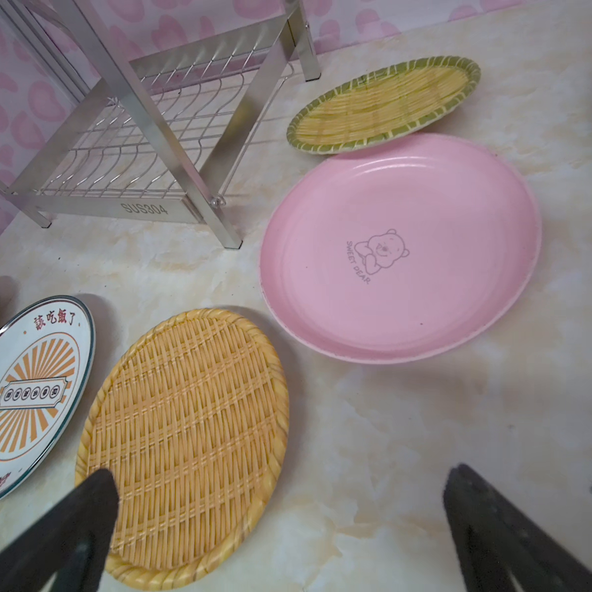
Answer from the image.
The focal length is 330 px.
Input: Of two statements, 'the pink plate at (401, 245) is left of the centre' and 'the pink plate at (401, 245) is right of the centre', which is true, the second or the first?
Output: the second
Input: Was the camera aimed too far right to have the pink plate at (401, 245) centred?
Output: no
